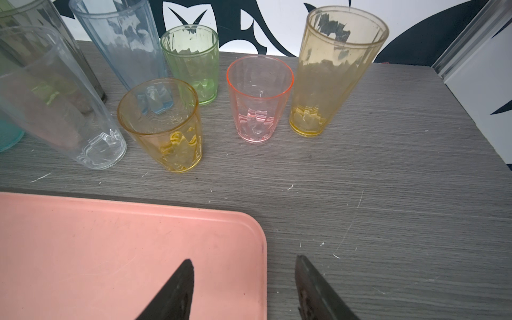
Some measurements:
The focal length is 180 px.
State the lateral offset of the pink tray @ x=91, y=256 with respect to the gripper tips. Use centimeters. A rough figure will do. 17 cm to the left
How far does the arm still need to advance before the fingertips are even with the short pink tumbler, in centimeters? A rough figure will do. 16 cm
The short pink tumbler relative to the end effector axis, up/down, as seen from the wrist camera, in centimeters? A rough figure will do. 5 cm up
is the gripper right of the short pink tumbler
Yes or no? No
How far in front of the tool tip does the pink tray sit along the tool axis, ignoring sideways offset, in centimeters? A rough figure will do. 7 cm
